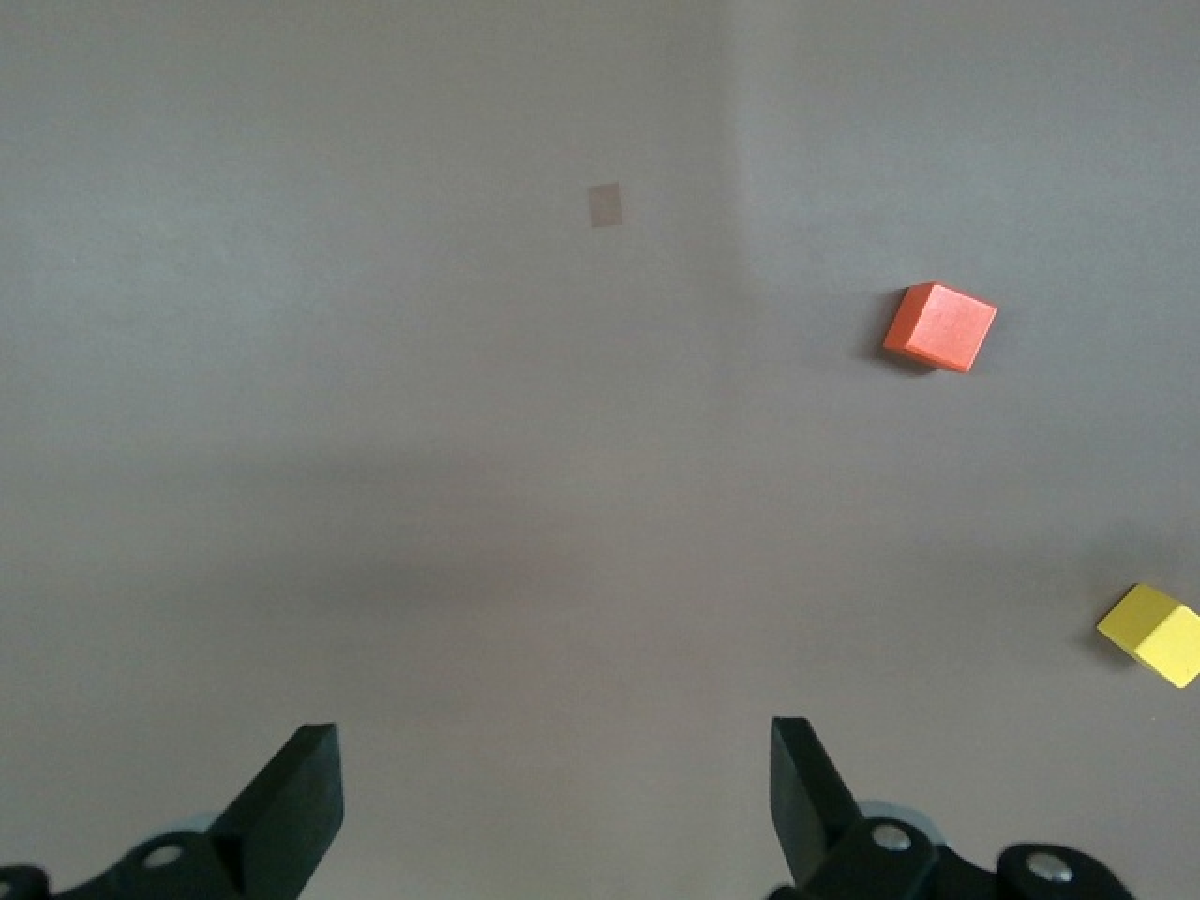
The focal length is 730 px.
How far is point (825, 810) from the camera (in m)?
0.115
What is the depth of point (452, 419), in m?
0.571
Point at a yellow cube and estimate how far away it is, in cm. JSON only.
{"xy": [1152, 627], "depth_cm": 54.4}
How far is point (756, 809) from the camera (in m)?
0.620
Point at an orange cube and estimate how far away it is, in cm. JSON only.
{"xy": [940, 327], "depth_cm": 49.9}
